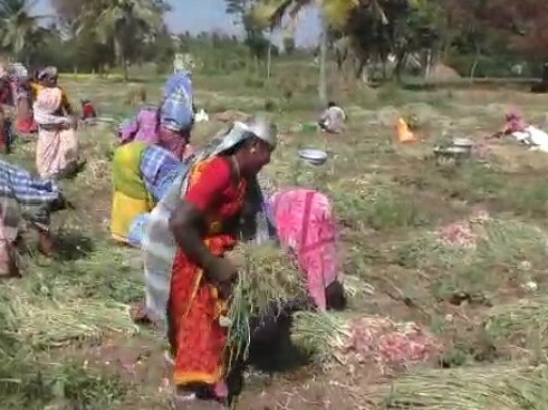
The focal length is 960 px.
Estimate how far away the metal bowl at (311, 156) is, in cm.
988.3
